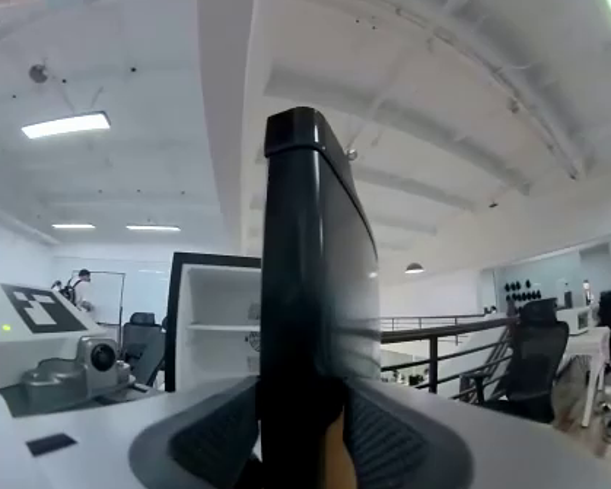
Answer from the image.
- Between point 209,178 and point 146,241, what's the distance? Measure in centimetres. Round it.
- 265 centimetres
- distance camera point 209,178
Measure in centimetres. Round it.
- 457 centimetres
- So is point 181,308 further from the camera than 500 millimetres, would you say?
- nope
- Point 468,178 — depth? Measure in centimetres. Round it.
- 430 centimetres
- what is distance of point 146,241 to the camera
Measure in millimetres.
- 5221 millimetres
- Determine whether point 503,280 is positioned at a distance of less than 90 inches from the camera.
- nope
